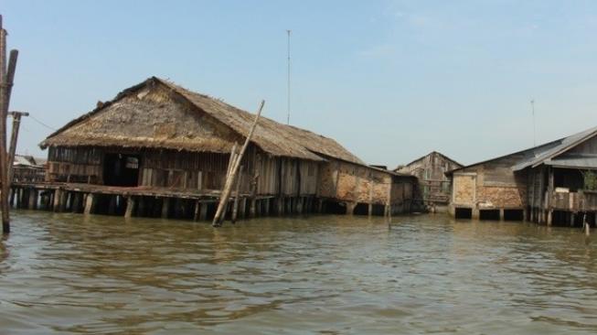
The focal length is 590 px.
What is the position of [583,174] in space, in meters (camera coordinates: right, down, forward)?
(12.22, 0.29, 25.38)

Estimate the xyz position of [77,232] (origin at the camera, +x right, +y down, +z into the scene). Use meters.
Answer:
(-5.63, 1.66, 15.06)

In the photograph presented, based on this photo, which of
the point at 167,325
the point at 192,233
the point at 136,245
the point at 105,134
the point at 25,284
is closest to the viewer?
the point at 167,325

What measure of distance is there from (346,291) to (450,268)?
381cm

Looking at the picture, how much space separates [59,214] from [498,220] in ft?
66.0

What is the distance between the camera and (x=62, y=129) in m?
24.3

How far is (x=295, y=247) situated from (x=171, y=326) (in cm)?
789

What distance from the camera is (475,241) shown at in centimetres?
1811

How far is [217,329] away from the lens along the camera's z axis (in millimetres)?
6516

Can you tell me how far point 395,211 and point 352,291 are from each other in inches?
895

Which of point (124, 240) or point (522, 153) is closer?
point (124, 240)

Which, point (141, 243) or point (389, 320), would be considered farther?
point (141, 243)

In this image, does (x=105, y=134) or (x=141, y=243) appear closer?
(x=141, y=243)

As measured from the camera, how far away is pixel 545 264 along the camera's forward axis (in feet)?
42.6

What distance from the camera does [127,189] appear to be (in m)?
20.9

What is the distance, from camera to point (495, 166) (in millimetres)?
29578

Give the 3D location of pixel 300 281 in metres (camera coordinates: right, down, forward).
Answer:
(0.03, 1.86, 9.70)

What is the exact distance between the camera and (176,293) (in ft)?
27.0

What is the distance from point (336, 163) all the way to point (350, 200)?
2139 millimetres

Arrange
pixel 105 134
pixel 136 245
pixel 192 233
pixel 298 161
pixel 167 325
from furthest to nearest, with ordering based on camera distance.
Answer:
1. pixel 298 161
2. pixel 105 134
3. pixel 192 233
4. pixel 136 245
5. pixel 167 325

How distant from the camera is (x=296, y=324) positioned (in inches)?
272

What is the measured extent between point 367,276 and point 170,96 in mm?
15431

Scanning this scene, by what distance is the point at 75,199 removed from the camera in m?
21.5
